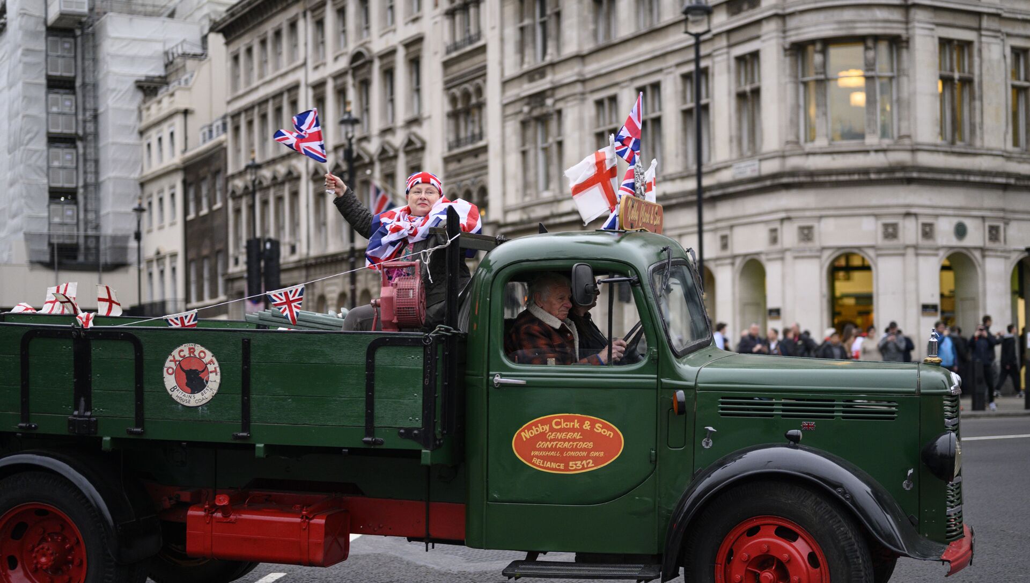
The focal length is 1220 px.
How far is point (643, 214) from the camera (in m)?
7.145
